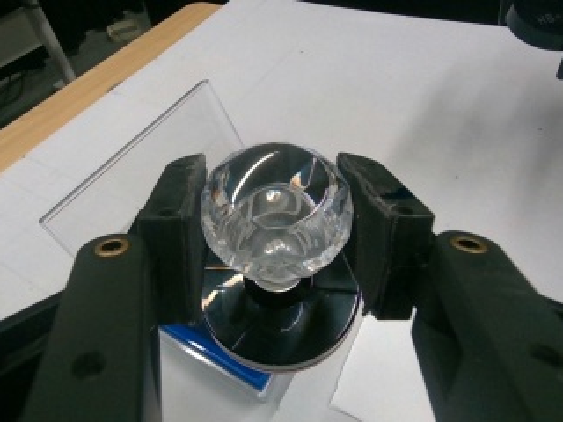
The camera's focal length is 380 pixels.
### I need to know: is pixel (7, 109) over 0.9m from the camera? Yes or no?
yes

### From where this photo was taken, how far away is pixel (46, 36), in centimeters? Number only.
146.3

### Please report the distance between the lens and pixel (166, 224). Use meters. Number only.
0.076

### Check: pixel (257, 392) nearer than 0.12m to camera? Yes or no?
no

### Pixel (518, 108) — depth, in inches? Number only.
14.2

